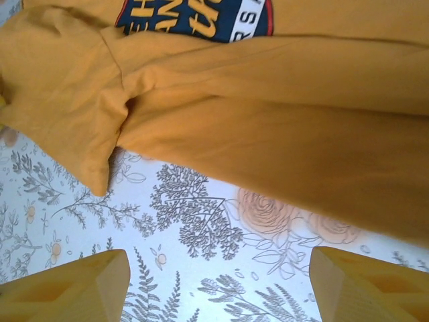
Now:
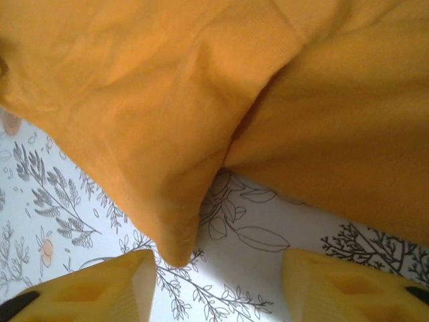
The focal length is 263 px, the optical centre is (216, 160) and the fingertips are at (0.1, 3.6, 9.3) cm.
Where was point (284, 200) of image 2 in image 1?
[144, 159]
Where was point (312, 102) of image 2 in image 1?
[147, 116]
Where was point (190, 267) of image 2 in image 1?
[107, 199]
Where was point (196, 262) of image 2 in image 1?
[110, 196]
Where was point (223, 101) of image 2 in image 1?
[111, 117]
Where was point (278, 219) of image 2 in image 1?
[142, 168]
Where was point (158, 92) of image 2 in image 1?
[90, 116]
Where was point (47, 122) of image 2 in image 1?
[35, 135]
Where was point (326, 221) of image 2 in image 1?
[158, 164]
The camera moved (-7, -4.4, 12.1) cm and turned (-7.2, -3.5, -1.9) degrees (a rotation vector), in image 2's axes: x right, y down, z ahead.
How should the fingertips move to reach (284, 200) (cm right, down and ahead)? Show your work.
In image 1: (144, 159)
Lens distortion: small
Corrected for the turn = (144, 159) rotated by (7.2, 3.5, 1.9) degrees = (161, 124)
Parallax in x = 161 - 284 = -123 px
Pixels from centre = 161 - 216 = -55 px
Depth = (focal length * move right - pixels from centre * move ahead) / parallax = (263 * (-7) - (-55) * 12.1) / (-123) = (-1841 - (-665.5)) / (-123) = -1175.5 / (-123) = 9.6 cm
Right of the camera = (x - centre x) * depth / focal length = (284 - 216) * 9.6 / 263 = 2.5 cm
Down from the camera = (y - centre y) * depth / focal length = (200 - 160) * 9.6 / 263 = 1.5 cm
From the fingertips = (right, down, depth) - fingertips = (2.5, 1.5, 9.6) - (0.1, 3.6, 9.3) = (2.4, -2.1, 0.3) cm
Between the fingers? maybe
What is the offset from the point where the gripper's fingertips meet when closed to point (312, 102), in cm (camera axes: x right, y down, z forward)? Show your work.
In image 1: (147, 116)
Lens distortion: small
Corrected for the turn = (147, 116) rotated by (7.2, 3.5, 1.9) degrees = (164, 80)
Parallax in x = 164 - 312 = -148 px
Pixels from centre = 164 - 216 = -52 px
Depth = (focal length * move right - pixels from centre * move ahead) / parallax = (263 * (-7) - (-52) * 12.1) / (-148) = (-1841 - (-629.2)) / (-148) = -1211.8 / (-148) = 8.2 cm
Right of the camera = (x - centre x) * depth / focal length = (312 - 216) * 8.2 / 263 = 3.0 cm
Down from the camera = (y - centre y) * depth / focal length = (102 - 160) * 8.2 / 263 = -1.8 cm
From the fingertips = (right, down, depth) - fingertips = (3.0, -1.8, 8.2) - (0.1, 3.6, 9.3) = (2.9, -5.4, -1.1) cm
Between the fingers? no
